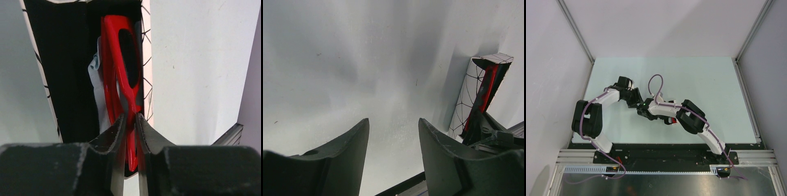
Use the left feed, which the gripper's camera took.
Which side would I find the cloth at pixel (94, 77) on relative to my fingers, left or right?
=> left
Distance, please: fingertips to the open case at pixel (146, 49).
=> 0.062 metres
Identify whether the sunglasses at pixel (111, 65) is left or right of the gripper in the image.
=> left
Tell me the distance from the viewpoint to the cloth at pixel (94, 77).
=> 0.131 metres
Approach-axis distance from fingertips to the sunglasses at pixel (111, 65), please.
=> 0.018 metres
